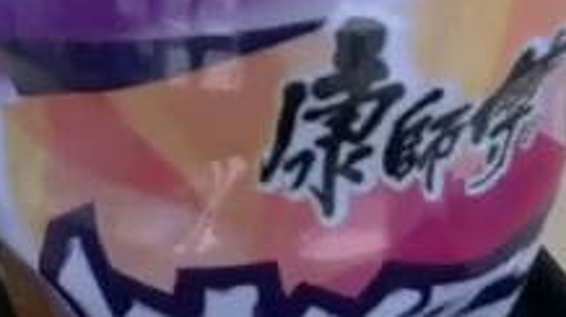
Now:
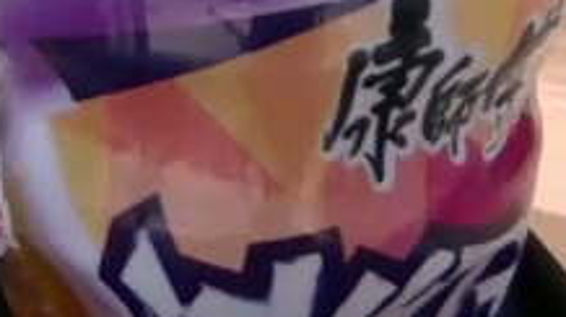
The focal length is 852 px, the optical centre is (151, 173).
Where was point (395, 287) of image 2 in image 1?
on the gripper
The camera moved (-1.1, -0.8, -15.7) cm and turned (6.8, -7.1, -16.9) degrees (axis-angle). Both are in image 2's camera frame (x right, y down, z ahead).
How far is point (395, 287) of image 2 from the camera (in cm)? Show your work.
In image 1: it moves with the camera, so can't triangulate
Depth by eye ~ 7.4 cm
